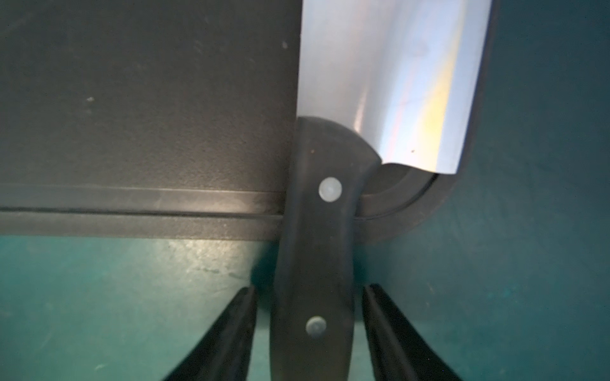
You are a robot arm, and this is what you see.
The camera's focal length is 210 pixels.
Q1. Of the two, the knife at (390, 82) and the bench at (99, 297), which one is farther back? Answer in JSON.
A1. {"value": "bench"}

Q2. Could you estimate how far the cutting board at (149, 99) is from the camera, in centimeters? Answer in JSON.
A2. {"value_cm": 8.3}

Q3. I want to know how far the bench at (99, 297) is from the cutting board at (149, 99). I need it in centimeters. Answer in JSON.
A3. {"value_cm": 8.8}

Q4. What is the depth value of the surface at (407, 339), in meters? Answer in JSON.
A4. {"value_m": 0.063}

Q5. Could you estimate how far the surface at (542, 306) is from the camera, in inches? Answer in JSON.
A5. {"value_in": 4.3}

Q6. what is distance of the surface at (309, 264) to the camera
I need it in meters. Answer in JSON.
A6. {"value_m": 0.074}

